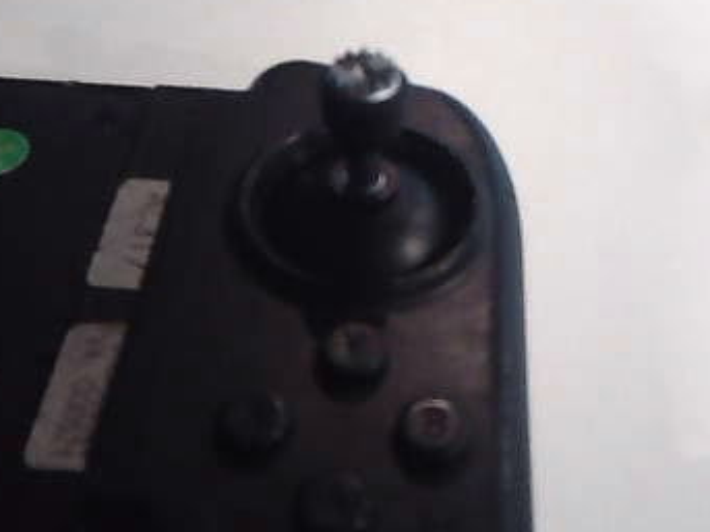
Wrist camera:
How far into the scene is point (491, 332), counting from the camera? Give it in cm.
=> Approximately 10.2cm.
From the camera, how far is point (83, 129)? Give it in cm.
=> Approximately 14.1cm.
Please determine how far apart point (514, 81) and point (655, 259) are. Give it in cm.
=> Approximately 4.7cm.
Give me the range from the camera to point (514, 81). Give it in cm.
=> Approximately 18.4cm.
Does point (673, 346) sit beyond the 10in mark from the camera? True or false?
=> False.
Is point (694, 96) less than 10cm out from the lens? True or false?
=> False.
